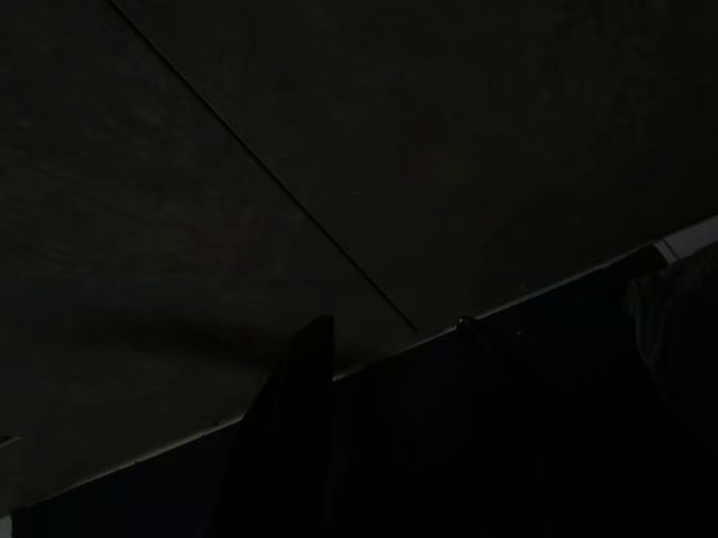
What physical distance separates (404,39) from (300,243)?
7.62 inches

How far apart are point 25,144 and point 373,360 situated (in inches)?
21.81

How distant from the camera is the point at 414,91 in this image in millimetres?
291

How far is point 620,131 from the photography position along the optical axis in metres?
0.39

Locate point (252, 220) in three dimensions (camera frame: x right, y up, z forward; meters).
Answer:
(-0.083, 0.034, 0.355)

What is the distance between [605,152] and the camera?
1.337 feet

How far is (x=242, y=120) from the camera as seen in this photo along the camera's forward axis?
10.79 inches

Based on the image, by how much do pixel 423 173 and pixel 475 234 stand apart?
0.431 ft

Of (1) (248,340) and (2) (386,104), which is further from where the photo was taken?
(1) (248,340)

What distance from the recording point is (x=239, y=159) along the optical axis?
0.983 feet

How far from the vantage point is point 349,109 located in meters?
0.29

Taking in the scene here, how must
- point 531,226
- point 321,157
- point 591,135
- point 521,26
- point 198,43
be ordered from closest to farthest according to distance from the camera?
point 198,43, point 521,26, point 321,157, point 591,135, point 531,226

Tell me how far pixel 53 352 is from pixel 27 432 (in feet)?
0.70

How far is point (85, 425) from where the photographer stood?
60.1 cm

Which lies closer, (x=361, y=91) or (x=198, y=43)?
(x=198, y=43)

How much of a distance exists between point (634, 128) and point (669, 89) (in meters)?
0.04

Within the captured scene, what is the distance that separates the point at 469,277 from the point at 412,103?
0.969ft

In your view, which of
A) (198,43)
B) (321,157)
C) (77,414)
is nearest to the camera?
(198,43)

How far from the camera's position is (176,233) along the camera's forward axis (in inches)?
13.69

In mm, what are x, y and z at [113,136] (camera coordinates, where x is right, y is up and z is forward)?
(-142, 74, 263)

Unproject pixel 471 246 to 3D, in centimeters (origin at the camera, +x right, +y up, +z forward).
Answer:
(11.8, 1.9, 48.2)

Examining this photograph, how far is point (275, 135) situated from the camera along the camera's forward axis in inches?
11.39
